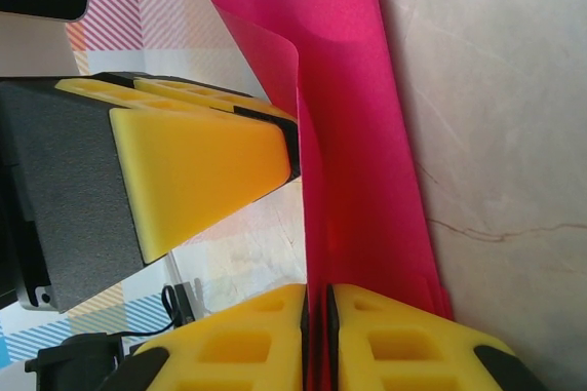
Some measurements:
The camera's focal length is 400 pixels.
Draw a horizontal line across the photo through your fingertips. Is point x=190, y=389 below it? yes
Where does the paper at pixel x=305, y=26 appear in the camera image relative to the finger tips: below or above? above
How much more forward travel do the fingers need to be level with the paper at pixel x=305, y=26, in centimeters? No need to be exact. 4
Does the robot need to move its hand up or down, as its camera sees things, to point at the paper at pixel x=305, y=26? up
